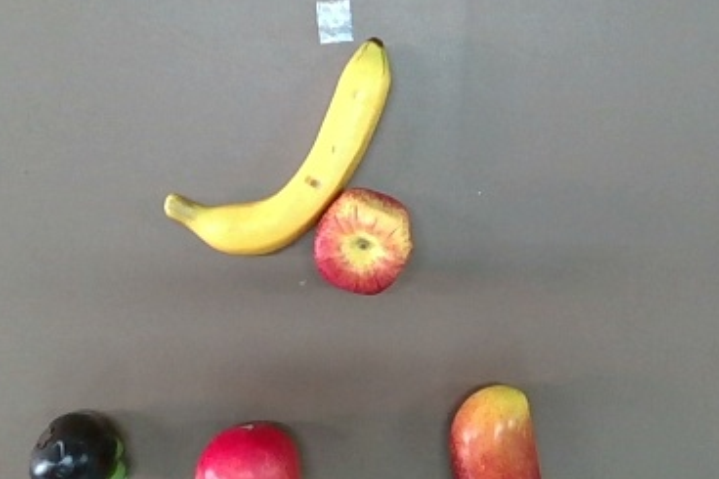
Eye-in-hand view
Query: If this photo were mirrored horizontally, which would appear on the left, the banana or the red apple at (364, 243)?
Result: the red apple
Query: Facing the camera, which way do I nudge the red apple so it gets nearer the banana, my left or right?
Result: right
